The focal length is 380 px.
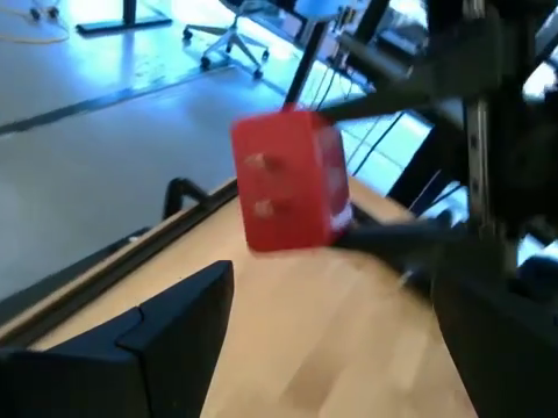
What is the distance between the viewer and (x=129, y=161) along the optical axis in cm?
181.4

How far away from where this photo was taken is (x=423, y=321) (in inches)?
23.29

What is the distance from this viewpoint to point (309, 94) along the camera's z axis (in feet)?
8.560

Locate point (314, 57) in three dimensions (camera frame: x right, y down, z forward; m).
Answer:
(0.198, -0.835, 2.066)

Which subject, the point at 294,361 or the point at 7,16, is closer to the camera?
the point at 294,361

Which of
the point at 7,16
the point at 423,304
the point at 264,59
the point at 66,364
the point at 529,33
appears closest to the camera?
the point at 66,364

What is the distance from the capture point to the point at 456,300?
0.089 meters

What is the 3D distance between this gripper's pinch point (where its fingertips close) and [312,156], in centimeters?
5.5

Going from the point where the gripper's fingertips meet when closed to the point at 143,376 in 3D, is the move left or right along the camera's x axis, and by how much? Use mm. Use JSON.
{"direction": "left", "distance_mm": 37}

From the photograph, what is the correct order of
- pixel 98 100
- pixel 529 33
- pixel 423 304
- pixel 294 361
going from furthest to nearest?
pixel 98 100
pixel 423 304
pixel 294 361
pixel 529 33

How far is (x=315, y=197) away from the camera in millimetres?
148

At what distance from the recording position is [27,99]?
1.884 m

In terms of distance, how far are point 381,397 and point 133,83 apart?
2.266 m

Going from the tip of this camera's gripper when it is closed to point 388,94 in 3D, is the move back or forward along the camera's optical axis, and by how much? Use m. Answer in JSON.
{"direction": "forward", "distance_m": 0.038}

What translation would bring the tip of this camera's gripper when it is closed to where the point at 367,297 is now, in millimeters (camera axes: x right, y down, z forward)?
(126, 120, 478)

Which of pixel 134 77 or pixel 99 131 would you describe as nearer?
pixel 99 131

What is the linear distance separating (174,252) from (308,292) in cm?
20.1

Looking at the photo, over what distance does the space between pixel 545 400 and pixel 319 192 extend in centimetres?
9.9

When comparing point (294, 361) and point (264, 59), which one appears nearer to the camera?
point (294, 361)

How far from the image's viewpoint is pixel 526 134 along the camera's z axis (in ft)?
0.493

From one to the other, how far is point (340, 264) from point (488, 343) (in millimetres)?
548

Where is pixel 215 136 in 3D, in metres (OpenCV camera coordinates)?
(-0.360, -0.417, 2.185)

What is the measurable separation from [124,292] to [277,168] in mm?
386

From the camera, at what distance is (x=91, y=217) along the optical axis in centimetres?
153.1

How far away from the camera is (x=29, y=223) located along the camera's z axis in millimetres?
1423

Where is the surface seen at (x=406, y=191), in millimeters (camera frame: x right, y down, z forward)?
(354, -50, 1028)

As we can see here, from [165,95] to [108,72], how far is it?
347 millimetres
